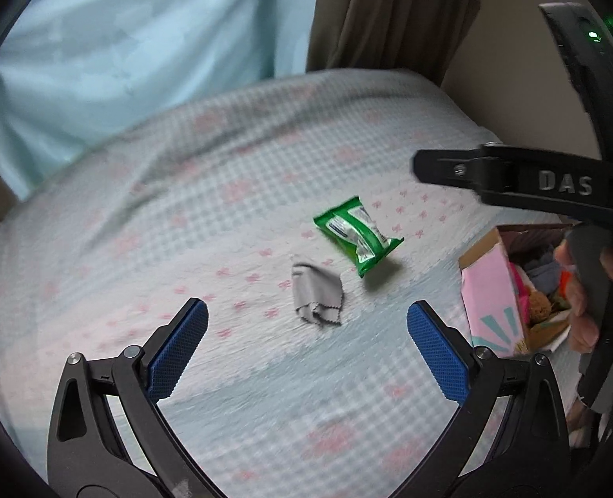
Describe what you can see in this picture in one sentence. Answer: A black gripper reaches over a bed with a patterned cover, where a small grey cloth and a green and white packet lie, while a hand and an open box of soft items are at the right.
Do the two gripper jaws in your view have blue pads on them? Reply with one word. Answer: Yes
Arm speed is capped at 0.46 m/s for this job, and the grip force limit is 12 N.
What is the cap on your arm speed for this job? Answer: My arm speed is capped at 0.46 m/s.
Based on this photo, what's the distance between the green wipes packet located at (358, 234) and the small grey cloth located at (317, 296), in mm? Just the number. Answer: 87
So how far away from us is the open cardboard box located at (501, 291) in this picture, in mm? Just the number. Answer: 228
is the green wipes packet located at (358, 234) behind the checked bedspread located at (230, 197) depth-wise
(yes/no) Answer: No.
